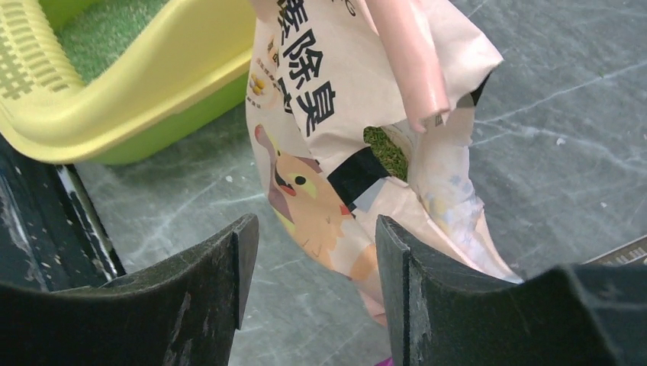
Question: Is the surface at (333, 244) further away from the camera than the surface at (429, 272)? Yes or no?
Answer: yes

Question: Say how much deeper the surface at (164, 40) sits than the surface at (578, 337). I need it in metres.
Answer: ~0.216 m

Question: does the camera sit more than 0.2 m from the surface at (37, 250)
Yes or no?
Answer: yes

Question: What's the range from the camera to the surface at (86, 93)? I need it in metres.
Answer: ~0.261 m

